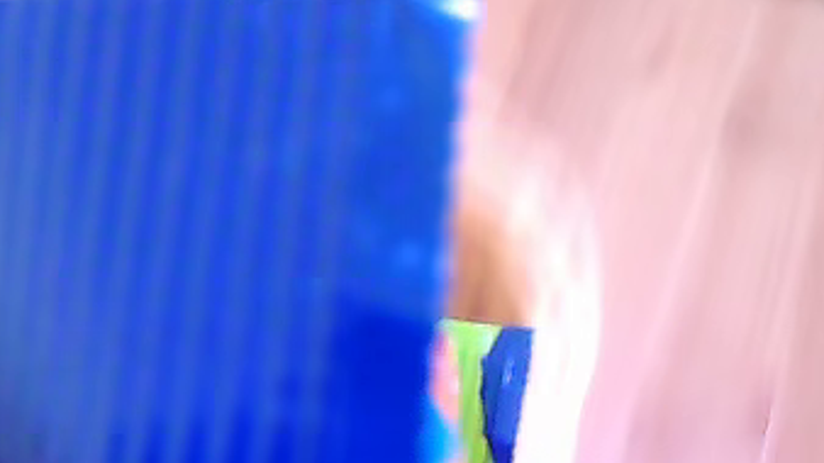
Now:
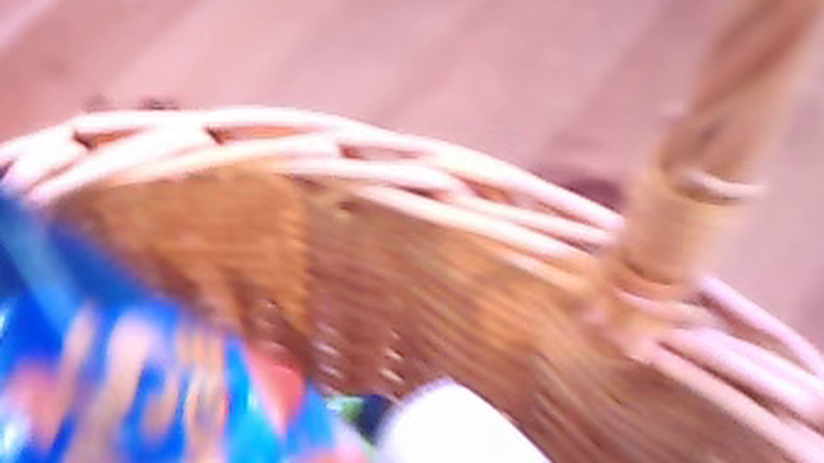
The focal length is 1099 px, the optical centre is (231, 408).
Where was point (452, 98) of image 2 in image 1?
hidden
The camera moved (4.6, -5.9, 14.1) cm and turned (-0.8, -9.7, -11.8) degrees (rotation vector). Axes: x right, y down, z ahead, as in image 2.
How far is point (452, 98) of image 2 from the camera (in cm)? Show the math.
Match in image 1: hidden, so can't triangulate
Estimated depth: about 37.6 cm
